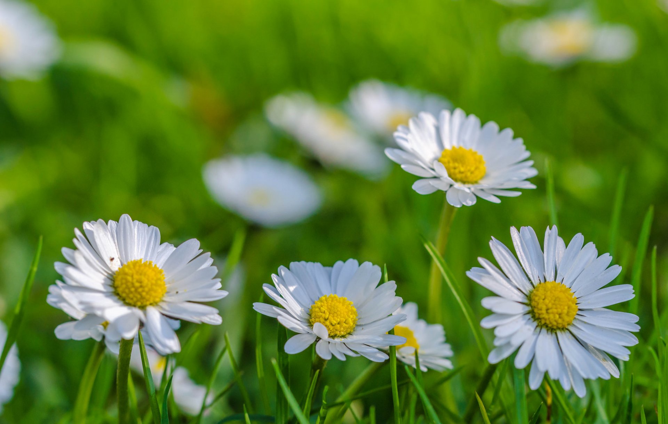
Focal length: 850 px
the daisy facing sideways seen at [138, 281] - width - 0.8 inches
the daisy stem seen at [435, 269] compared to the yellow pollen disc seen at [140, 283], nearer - the yellow pollen disc
